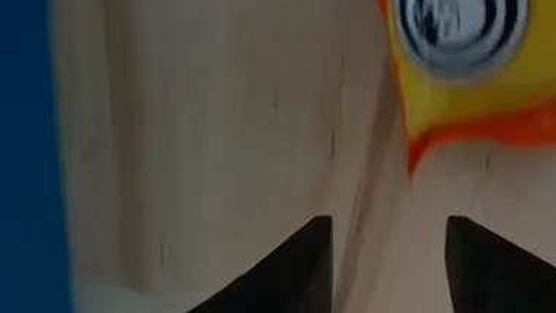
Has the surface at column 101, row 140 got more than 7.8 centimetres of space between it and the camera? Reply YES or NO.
YES.
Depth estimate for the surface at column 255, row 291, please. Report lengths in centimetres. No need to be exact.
7 centimetres.
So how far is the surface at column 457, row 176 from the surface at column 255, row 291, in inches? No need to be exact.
3 inches.
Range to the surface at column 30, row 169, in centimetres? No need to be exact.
15 centimetres.
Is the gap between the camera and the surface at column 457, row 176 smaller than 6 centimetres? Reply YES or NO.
NO.
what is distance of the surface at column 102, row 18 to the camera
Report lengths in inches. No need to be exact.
5 inches.
